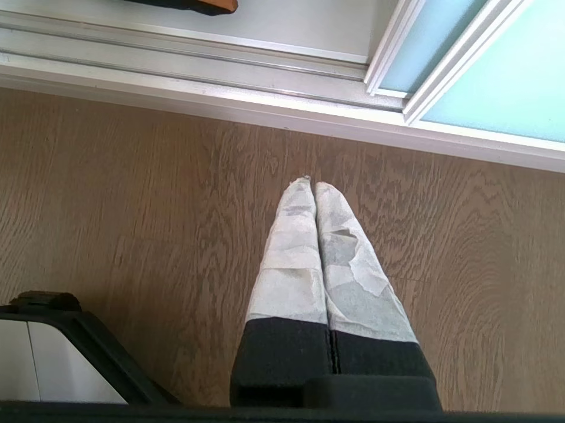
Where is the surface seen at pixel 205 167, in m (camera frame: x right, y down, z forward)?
(-0.129, -0.073, 0.631)

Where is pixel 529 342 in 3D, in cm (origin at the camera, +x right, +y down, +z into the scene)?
(39.9, 21.3, 61.3)

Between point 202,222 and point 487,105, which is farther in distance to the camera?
point 202,222

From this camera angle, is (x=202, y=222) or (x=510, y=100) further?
(x=202, y=222)

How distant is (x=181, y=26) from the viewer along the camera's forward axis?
1.943ft

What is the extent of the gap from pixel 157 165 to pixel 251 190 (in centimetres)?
16.2

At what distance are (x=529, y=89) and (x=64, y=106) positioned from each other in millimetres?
691

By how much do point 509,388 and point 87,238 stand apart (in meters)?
0.722

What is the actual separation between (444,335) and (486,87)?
0.382 metres

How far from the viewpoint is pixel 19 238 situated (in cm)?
61.1

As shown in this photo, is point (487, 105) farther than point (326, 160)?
No

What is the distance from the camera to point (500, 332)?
2.011 ft

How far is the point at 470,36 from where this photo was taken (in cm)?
37.9

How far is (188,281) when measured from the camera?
608 millimetres

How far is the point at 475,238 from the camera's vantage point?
24.67 inches

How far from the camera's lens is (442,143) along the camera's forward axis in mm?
611

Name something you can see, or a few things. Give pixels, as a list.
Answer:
- cushion [203, 4]

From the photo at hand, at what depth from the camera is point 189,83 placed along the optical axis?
0.579m
